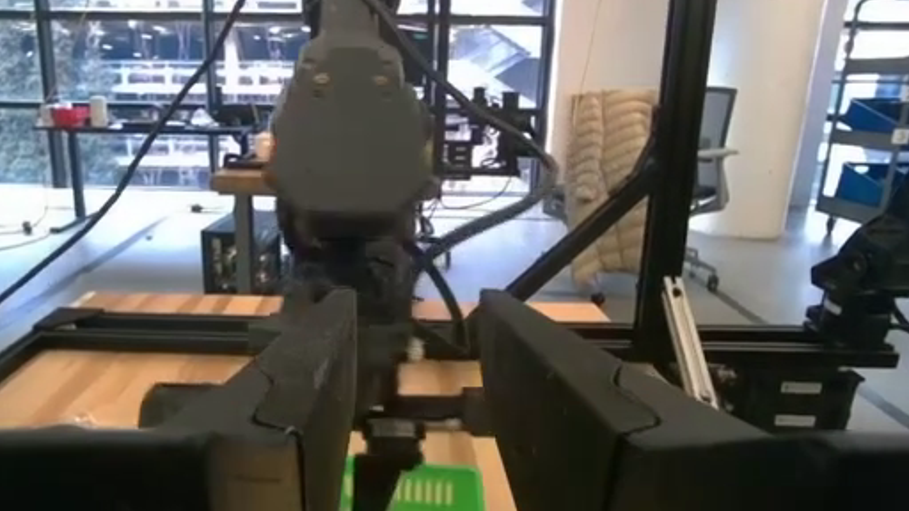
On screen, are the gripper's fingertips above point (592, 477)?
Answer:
Yes.
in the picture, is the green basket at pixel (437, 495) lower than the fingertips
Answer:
Yes.
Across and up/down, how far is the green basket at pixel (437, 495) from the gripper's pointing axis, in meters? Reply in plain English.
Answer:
The alignment correction needed for the green basket at pixel (437, 495) in the end effector's frame is 0.034m right and 0.265m down.
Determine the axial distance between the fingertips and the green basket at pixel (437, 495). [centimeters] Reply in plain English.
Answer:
The axial distance from the jaws to the green basket at pixel (437, 495) is 21.2cm.
